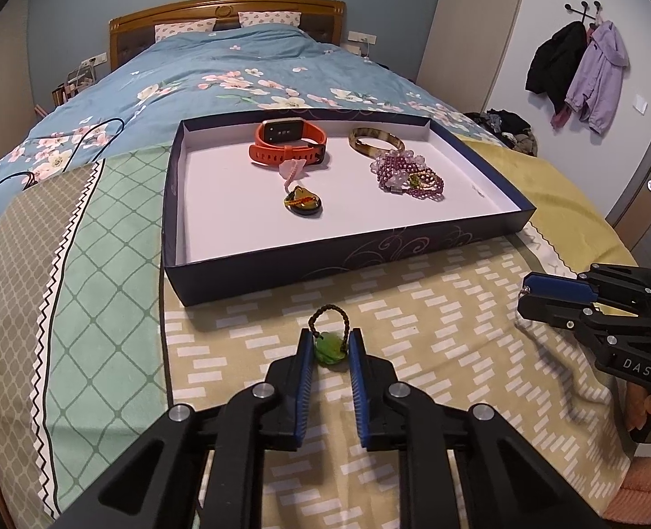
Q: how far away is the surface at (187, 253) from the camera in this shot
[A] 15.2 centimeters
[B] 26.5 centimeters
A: [A]
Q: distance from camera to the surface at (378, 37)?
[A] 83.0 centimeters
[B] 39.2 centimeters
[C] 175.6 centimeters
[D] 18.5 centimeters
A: [C]
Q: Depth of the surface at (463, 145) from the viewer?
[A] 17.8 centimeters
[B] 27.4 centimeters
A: [B]
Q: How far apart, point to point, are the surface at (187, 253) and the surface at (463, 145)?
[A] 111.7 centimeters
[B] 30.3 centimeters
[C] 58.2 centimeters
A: [B]
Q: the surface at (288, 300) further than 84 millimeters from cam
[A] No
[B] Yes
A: [B]
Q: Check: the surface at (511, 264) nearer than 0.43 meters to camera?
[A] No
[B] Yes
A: [B]
